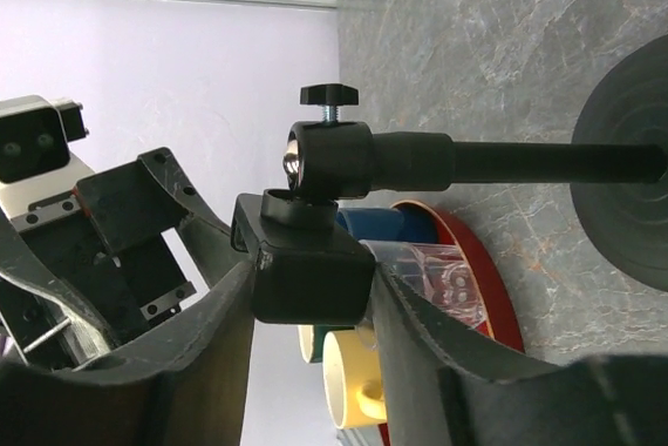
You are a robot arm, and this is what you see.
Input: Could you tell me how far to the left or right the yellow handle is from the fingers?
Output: Right 1.5 inches.
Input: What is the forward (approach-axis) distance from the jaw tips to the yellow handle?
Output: 1.4 inches.
